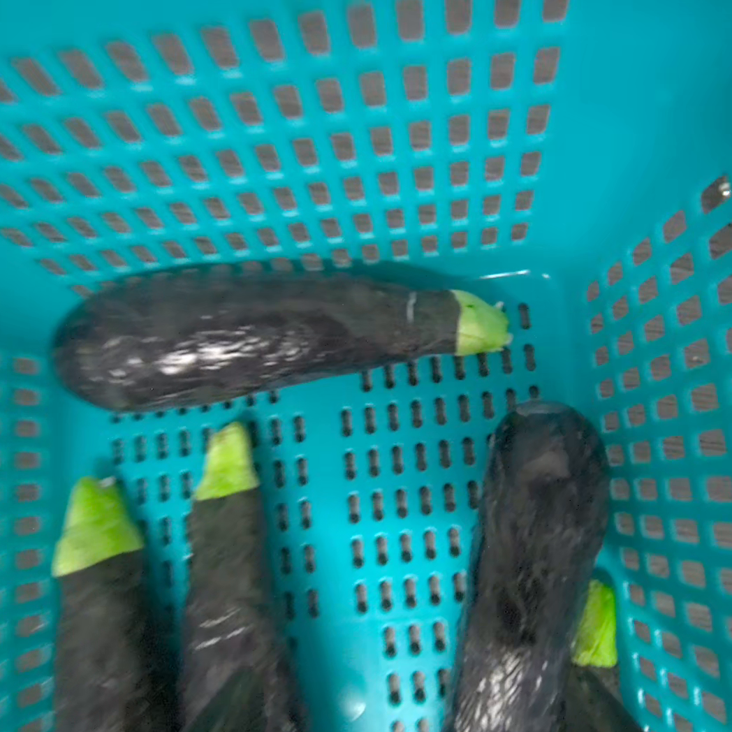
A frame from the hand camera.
lateral correction for the teal basket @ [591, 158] = right
Camera frame vertical offset sign from the gripper axis for the teal basket = up
finger alignment to the eggplant @ [545, 493] = right by 0.031 metres and up by 0.013 metres
estimated depth of the eggplant @ [545, 493] = 0.130 metres
remaining stroke from the gripper tips to the teal basket = 0.086 metres
